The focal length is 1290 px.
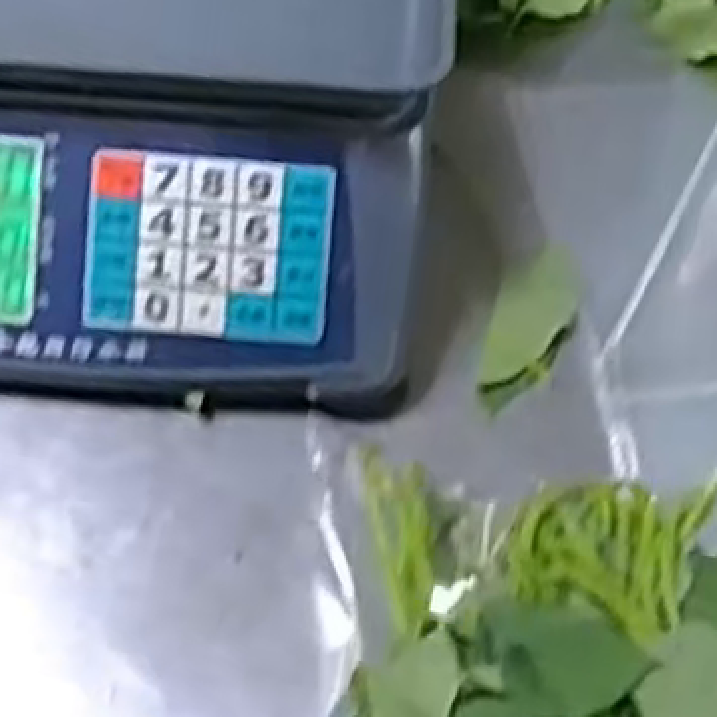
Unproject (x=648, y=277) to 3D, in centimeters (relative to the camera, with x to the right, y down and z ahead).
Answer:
(14.8, -4.2, 65.5)

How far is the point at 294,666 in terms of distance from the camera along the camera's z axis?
55.3cm

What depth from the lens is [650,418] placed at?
2.011 ft

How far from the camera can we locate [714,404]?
616 millimetres

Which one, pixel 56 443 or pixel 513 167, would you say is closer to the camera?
pixel 56 443

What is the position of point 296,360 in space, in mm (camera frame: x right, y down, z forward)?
(-28, 1, 591)

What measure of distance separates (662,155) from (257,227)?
9.69 inches

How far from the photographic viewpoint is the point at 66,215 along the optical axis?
1.927 feet

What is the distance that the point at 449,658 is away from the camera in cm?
44.8

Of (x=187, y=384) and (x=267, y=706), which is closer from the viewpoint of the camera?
(x=267, y=706)

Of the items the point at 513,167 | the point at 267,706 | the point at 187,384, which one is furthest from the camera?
the point at 513,167

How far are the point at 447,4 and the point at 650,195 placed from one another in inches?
6.81

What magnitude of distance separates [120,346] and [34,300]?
45 millimetres

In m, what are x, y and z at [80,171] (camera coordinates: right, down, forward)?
(-0.127, -0.086, 0.584)

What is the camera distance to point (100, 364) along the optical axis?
0.597 m

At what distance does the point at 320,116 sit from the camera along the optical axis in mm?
576

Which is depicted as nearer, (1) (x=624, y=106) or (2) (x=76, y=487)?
(2) (x=76, y=487)

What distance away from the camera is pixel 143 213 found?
1.922 ft

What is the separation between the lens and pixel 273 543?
58.0 centimetres

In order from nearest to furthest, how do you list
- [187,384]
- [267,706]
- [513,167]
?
[267,706]
[187,384]
[513,167]

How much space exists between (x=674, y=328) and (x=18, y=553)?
0.330 meters

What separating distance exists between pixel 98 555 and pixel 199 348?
10.4cm

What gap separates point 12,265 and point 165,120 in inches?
3.86
